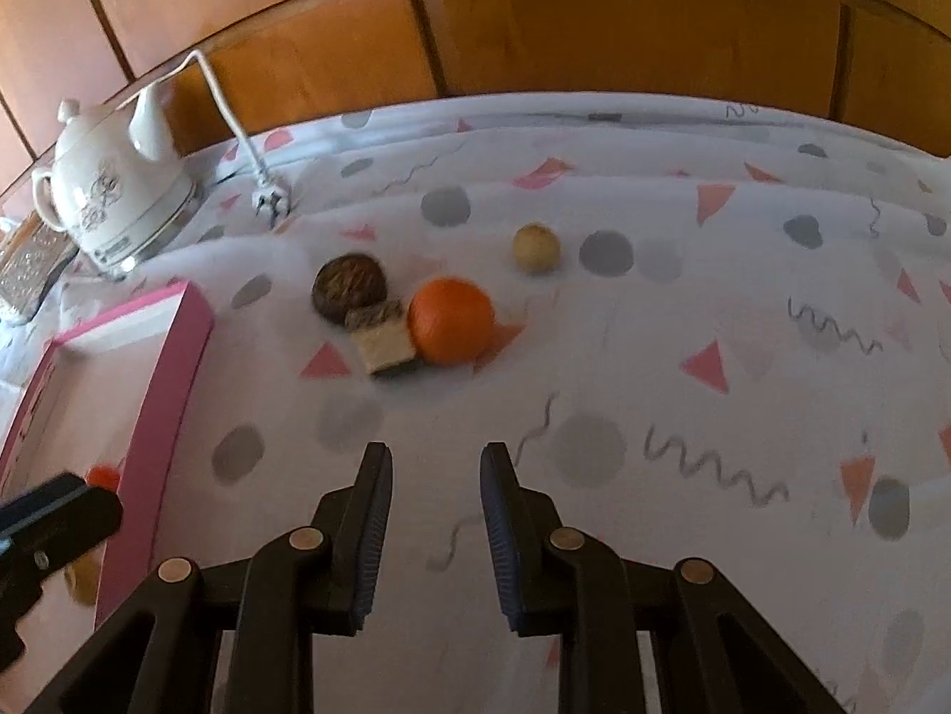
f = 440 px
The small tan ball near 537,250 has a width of 25 mm.
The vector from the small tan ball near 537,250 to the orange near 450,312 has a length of 68 mm.
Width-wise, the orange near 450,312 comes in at 37 mm.
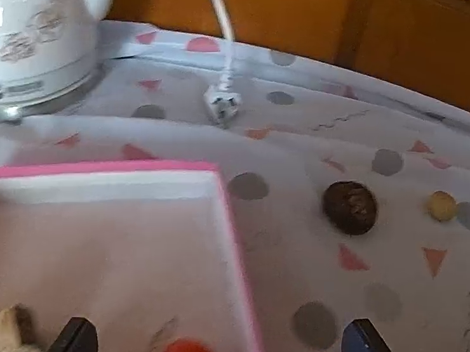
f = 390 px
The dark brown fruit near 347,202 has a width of 43 mm.
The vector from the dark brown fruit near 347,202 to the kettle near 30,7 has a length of 303 mm.
